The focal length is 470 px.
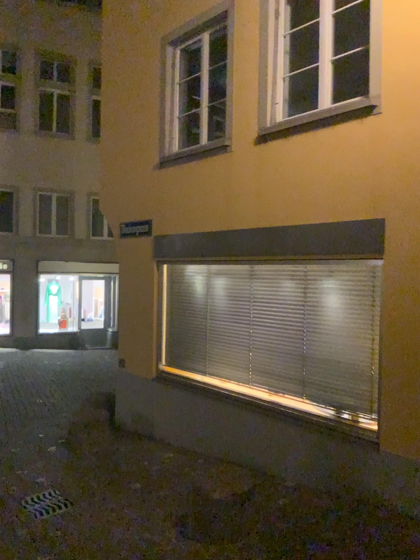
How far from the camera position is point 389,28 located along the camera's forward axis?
3.66 metres

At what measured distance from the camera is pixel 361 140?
387 centimetres

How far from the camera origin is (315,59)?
447cm

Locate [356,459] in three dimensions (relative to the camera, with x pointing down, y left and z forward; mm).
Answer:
(1549, -1231, 3910)

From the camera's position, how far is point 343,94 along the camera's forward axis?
412cm

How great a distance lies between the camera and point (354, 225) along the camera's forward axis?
392cm

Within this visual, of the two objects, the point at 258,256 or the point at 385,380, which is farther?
the point at 258,256

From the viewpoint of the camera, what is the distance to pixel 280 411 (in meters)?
4.54

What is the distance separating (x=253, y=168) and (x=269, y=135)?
13.9 inches

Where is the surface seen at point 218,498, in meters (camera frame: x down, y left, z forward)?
(1.61, -0.07, 3.35)

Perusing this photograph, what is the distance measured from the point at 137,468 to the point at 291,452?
159 centimetres

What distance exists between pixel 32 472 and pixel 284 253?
335 centimetres

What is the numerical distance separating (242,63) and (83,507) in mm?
4536

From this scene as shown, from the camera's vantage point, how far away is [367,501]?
376 centimetres

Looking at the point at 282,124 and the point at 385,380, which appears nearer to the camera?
the point at 385,380

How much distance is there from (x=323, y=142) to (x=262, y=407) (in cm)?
262

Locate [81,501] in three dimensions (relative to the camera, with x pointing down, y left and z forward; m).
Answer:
(2.00, 1.13, 4.12)

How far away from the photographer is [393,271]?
3.66 m

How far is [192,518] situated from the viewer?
3695 mm

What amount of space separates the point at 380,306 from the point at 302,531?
1808 millimetres
